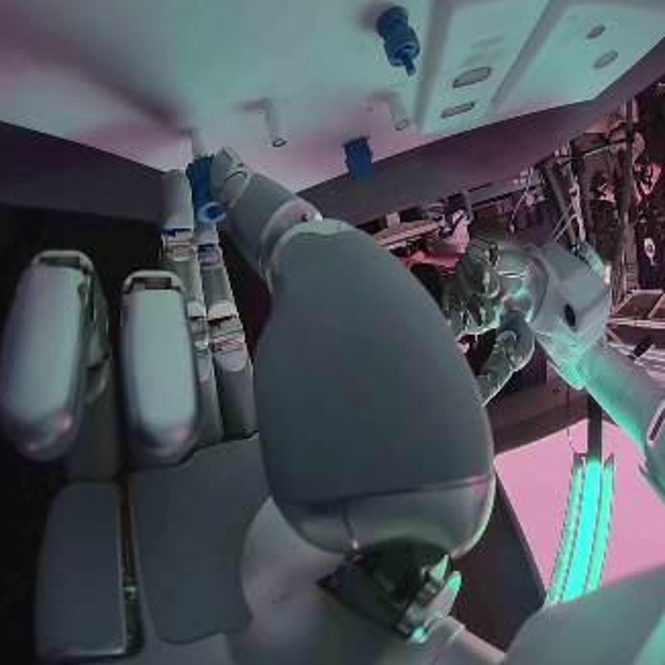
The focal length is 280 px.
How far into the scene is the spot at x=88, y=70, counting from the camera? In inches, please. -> 1.9 in
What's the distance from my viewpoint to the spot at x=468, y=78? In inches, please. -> 4.9 in
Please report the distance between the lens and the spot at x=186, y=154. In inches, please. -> 5.1 in
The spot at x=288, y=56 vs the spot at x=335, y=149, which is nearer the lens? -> the spot at x=288, y=56
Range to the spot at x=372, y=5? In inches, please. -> 2.9 in
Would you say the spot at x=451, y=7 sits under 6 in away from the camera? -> yes
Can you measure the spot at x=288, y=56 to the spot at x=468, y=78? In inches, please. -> 4.2 in
